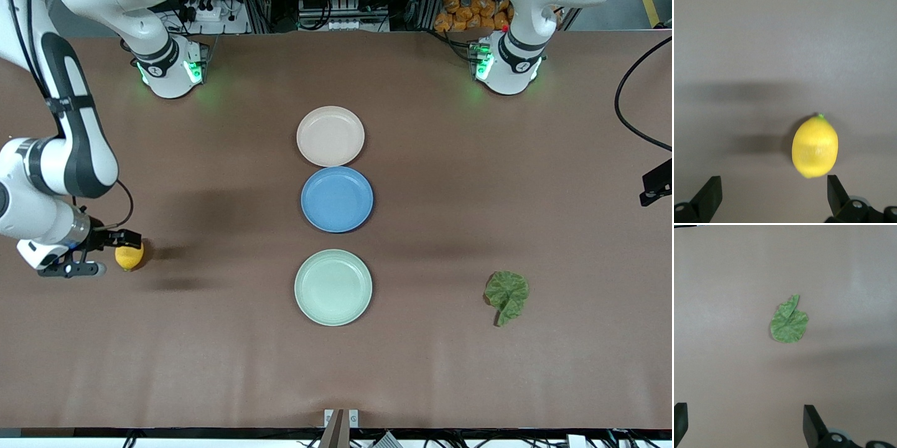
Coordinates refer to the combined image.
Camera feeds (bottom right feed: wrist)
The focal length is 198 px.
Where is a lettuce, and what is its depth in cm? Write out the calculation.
Position in the image: (789, 322)
Edges: (781, 304), (796, 342)
Apparent size = √((796 - 781)² + (342 - 304)²) = 41 px
Physical size ≈ 12.4 cm
Depth = focal length · physical size / apparent size = 198 · 12.4 / 41 = 59.9 cm
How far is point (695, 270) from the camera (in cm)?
59.5
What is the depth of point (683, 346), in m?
0.61
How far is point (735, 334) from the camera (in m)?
0.60
